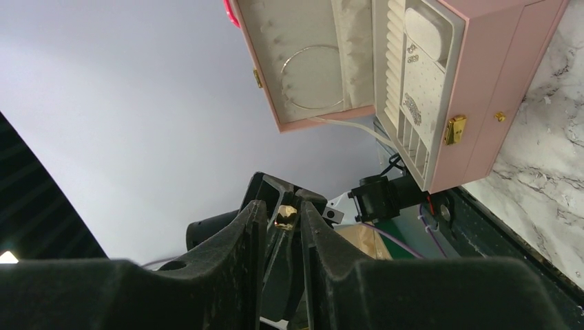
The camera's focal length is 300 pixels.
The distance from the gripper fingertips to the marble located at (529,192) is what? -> 30.7 cm
